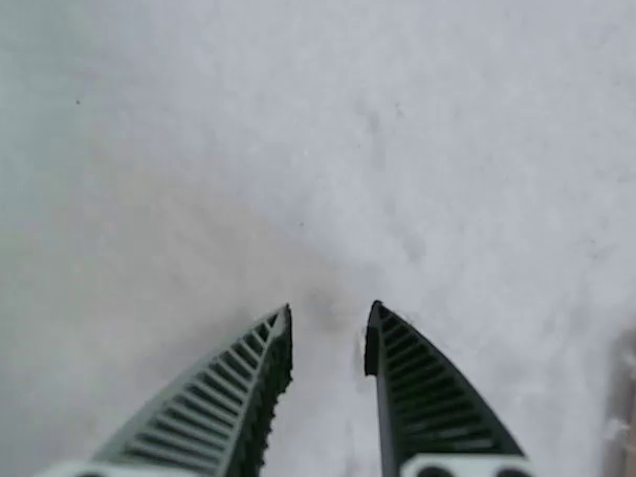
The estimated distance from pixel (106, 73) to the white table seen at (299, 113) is 0.06 m.
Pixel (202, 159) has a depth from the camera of 0.13 m.
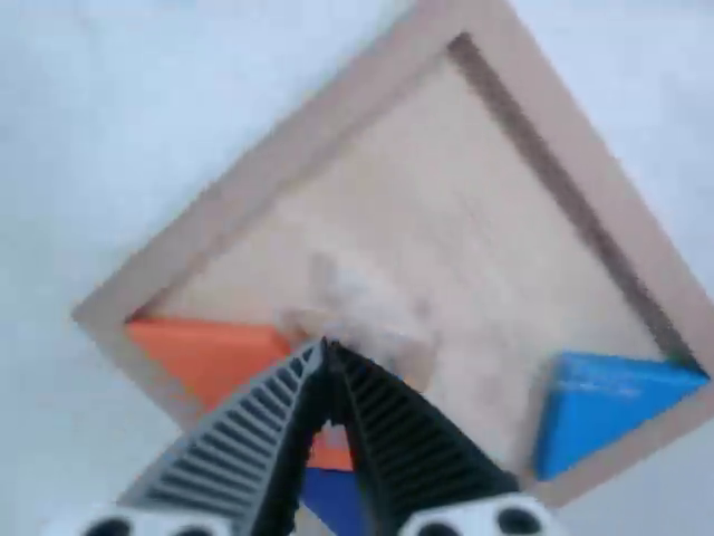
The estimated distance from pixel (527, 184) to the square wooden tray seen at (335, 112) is 0.05 m.
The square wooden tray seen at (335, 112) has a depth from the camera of 0.12 m.
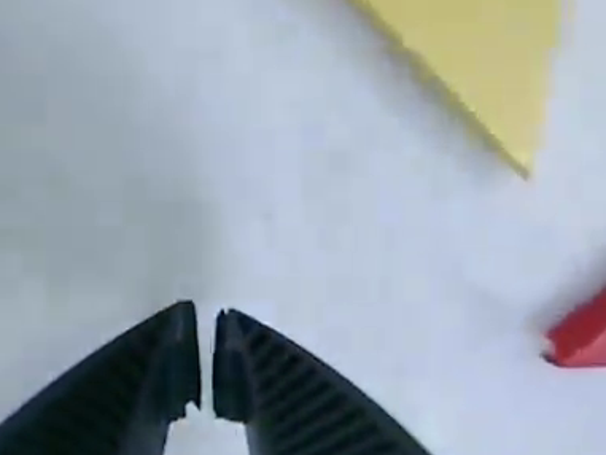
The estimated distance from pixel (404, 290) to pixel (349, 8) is 0.05 m.
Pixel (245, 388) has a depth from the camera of 0.11 m.
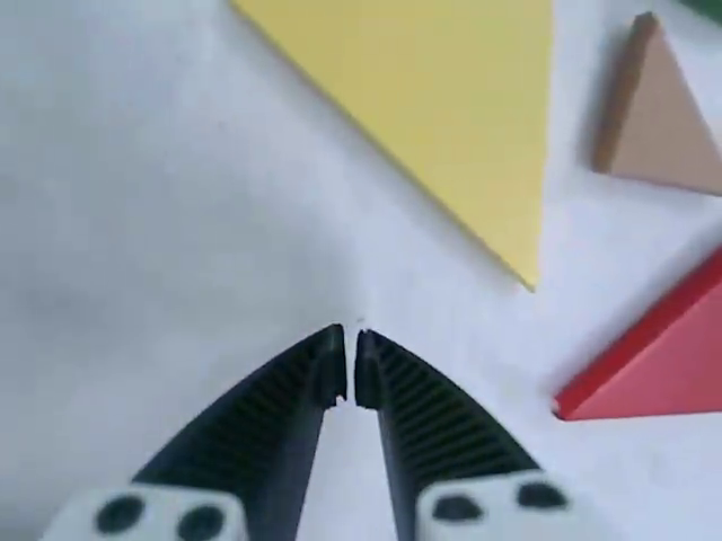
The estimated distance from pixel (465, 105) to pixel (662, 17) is 0.05 m.
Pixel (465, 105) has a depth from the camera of 0.11 m.
